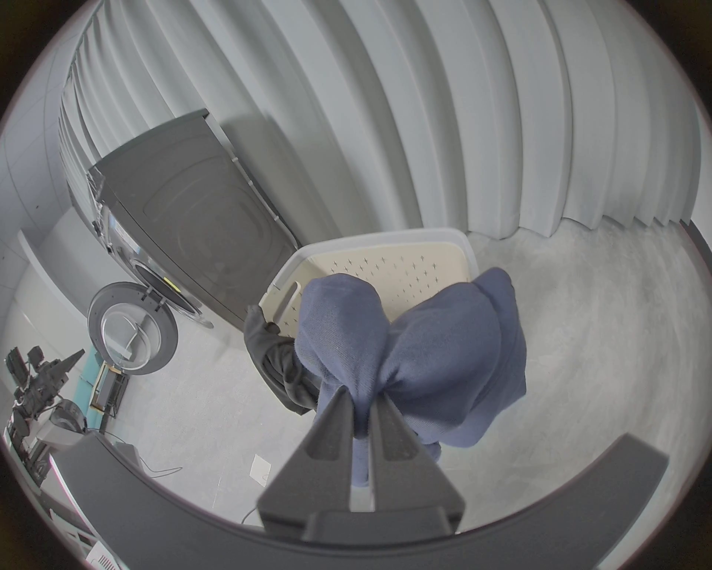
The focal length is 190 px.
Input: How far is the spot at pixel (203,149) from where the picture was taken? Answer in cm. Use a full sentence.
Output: The spot at pixel (203,149) lies at roughly 39 cm from the camera.
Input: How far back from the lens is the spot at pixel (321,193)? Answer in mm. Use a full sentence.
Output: From the viewpoint of this photo, the spot at pixel (321,193) is 665 mm away.
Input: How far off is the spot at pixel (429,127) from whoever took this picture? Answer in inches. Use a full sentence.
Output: The spot at pixel (429,127) is at a depth of 17 in.
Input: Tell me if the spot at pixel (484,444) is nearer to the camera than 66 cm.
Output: Yes.
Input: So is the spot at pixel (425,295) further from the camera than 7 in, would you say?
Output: Yes.
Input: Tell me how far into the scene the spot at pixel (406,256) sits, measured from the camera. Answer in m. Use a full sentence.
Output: Looking through the camera, the spot at pixel (406,256) is about 0.36 m away.
